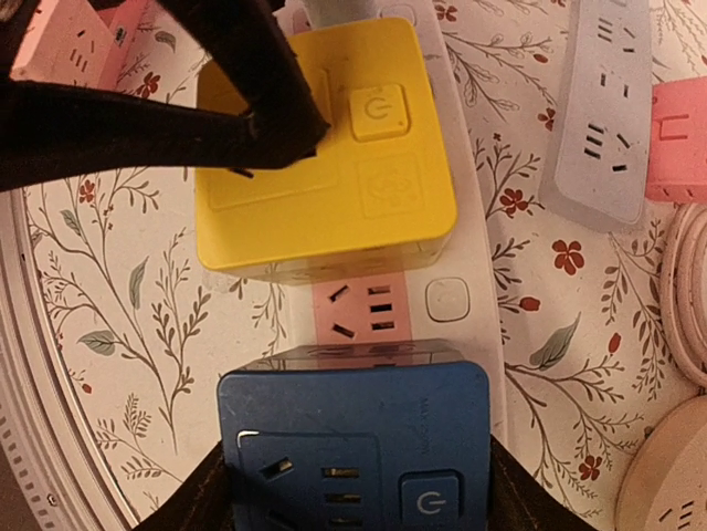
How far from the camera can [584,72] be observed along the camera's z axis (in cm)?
13.4

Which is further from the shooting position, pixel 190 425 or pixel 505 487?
pixel 190 425

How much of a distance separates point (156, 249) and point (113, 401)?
92 millimetres

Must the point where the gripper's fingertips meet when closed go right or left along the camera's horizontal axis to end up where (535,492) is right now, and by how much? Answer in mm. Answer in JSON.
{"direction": "right", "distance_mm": 35}

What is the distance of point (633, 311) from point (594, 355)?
30 mm

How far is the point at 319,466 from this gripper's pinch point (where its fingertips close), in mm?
26

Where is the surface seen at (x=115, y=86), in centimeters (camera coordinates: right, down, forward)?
(-16.1, -11.8, 19.9)

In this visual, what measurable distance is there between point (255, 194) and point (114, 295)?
15.6cm

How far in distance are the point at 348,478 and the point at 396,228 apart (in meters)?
0.053

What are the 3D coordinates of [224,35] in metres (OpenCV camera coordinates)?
(-0.018, -0.032, 0.044)

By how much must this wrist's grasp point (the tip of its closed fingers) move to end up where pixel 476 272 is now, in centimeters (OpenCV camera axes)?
(4.2, -4.9, 3.7)

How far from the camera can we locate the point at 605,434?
141 mm

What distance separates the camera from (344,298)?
135mm

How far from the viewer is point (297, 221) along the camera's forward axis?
7.9 cm

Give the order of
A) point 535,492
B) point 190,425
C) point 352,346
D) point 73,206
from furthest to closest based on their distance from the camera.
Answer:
point 73,206, point 190,425, point 352,346, point 535,492

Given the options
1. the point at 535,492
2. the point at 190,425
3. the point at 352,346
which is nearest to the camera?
the point at 535,492

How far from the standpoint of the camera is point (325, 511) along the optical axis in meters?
0.070

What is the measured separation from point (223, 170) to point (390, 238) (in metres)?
0.041

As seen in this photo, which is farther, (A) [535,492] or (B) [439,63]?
(B) [439,63]

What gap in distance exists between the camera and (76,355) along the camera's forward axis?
18.2cm

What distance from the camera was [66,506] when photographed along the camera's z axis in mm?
172

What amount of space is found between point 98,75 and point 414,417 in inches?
9.35

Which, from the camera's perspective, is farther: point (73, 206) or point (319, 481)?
point (73, 206)

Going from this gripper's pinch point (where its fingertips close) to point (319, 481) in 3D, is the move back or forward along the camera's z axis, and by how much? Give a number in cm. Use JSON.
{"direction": "back", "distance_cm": 2.2}

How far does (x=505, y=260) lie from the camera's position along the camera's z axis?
0.158 meters

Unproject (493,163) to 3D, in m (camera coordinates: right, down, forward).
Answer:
(0.064, -0.046, 0.163)

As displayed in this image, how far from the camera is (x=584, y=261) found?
152 millimetres
